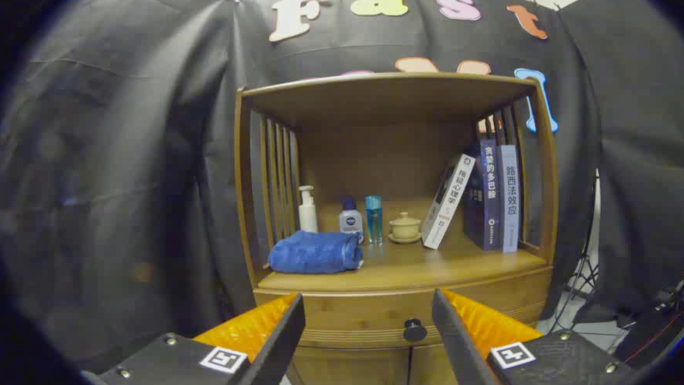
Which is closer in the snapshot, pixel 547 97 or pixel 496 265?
pixel 496 265

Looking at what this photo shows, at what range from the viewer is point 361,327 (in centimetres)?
37.8

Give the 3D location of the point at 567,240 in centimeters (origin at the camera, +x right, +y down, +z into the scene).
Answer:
(104.1, 25.3, 81.7)

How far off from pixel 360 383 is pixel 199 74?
47.76 inches

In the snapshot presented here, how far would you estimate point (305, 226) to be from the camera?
27.04 inches

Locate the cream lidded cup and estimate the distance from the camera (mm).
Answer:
[404, 228], 650 mm

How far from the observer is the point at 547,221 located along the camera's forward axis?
34.5 centimetres

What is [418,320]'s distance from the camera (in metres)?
0.359

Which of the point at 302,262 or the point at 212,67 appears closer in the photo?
the point at 302,262

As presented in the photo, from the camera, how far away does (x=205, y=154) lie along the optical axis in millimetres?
835

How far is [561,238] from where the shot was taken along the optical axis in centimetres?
82.4

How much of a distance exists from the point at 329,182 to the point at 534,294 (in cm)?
70.0

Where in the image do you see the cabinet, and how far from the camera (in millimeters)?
(396, 273), 432 millimeters

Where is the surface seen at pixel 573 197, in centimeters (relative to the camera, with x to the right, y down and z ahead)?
(100.8, 1.7, 77.1)

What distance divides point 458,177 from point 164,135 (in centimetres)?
85.1

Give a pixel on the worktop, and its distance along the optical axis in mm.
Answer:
(426, 267), 443 mm

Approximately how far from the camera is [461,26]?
0.804 metres

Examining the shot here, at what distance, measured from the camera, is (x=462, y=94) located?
0.460 m

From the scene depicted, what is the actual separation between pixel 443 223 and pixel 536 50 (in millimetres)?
1078
